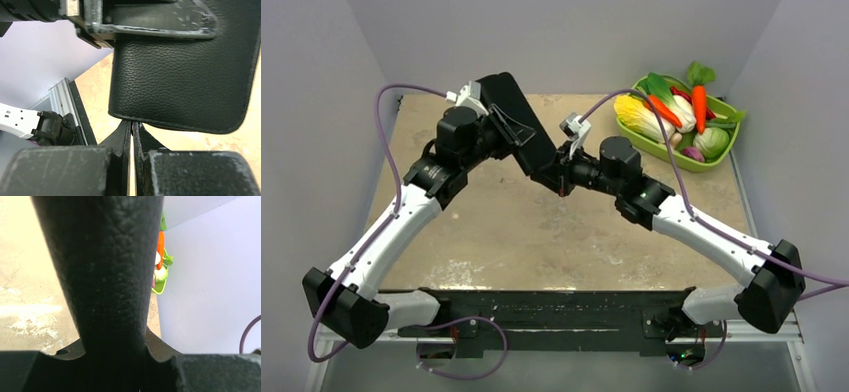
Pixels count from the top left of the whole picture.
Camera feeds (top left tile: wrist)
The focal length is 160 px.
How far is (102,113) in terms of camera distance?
21.23 inches

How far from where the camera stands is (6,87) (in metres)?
0.611

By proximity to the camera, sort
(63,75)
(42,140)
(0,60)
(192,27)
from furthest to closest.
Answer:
1. (63,75)
2. (0,60)
3. (42,140)
4. (192,27)

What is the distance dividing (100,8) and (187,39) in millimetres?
59

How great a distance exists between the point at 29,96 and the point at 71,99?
0.680 feet

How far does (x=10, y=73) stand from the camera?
22.93 inches

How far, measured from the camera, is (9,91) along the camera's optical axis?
630mm

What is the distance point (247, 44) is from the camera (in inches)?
4.16

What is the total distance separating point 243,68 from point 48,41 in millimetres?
624

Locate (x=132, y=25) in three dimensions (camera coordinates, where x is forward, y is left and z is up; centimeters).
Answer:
(10.6, 0.1, 5.0)

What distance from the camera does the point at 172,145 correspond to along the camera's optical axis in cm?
40.4

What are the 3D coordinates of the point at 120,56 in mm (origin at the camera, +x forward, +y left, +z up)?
(118, 10, 32)

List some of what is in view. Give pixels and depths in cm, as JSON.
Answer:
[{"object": "case", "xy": [183, 77], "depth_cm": 11.0}]

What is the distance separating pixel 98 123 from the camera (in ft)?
1.729

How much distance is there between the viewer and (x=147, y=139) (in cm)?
9.0

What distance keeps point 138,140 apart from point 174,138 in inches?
13.61

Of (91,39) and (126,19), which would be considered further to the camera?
(91,39)

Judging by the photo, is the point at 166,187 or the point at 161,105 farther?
the point at 161,105
